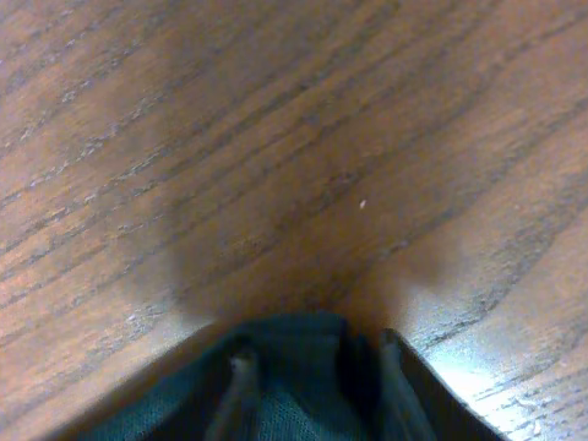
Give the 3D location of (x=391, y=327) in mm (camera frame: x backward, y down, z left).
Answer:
(-94, 26, -23)

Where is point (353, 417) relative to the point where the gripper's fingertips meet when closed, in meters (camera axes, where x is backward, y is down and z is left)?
(-0.003, 0.014, -0.010)

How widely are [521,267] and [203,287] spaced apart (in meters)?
0.074

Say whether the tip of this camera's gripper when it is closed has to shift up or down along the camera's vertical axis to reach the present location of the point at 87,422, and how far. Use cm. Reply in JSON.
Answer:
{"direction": "down", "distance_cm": 1.9}

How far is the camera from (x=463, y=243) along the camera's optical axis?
0.088m

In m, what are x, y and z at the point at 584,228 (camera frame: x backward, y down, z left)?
(-0.084, 0.002, -0.065)

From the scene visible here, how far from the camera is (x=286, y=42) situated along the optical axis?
82 mm

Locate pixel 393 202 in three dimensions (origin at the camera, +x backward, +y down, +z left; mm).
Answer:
(-87, -4, -22)

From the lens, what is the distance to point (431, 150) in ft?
0.275

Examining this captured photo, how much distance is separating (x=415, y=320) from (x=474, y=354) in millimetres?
17

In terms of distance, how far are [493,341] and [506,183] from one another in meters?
0.038

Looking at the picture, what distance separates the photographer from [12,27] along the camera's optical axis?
8.8cm

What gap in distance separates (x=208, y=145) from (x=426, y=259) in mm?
55

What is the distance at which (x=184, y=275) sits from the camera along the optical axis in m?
0.096

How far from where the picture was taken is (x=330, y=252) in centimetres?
9.1

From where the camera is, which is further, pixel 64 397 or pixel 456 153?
pixel 64 397

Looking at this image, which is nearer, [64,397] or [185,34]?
[185,34]

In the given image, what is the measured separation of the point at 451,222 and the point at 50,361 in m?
0.106

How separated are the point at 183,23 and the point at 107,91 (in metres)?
0.022

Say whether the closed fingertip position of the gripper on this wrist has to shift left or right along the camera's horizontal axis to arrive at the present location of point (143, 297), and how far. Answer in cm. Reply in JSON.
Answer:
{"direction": "left", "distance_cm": 4.2}

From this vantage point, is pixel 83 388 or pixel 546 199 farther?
pixel 83 388

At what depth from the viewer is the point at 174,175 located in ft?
0.299

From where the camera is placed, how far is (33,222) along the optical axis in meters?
0.097

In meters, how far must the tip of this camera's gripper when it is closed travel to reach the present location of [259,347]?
0.014

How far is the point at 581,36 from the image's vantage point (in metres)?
0.076
